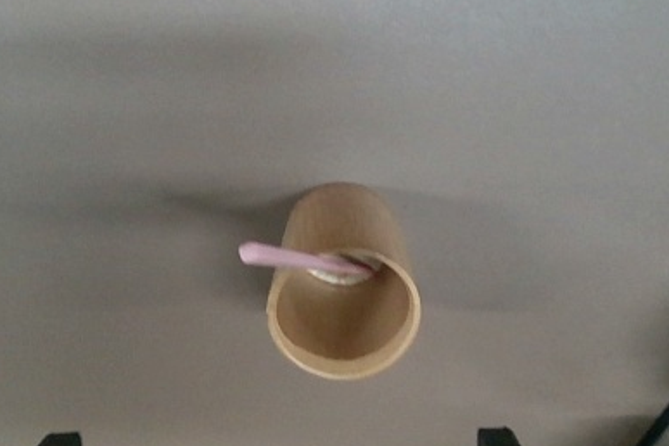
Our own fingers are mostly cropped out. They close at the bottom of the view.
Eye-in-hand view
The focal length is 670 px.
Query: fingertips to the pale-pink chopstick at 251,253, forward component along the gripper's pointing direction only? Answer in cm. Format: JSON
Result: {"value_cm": 13.0}
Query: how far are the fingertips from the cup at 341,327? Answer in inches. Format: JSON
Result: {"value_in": 10.0}
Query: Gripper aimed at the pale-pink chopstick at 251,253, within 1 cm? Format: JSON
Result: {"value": false}
